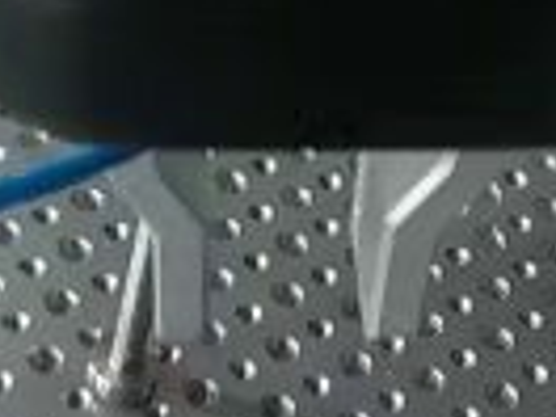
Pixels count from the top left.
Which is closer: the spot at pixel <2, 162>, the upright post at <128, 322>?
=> upright post at <128, 322>
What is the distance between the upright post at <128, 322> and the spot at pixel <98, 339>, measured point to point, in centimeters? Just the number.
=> 2.7
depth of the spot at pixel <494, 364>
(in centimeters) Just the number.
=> 35.1
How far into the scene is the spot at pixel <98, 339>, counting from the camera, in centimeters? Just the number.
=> 32.5
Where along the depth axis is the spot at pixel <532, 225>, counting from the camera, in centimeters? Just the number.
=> 39.6
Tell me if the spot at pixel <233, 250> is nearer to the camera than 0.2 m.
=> No
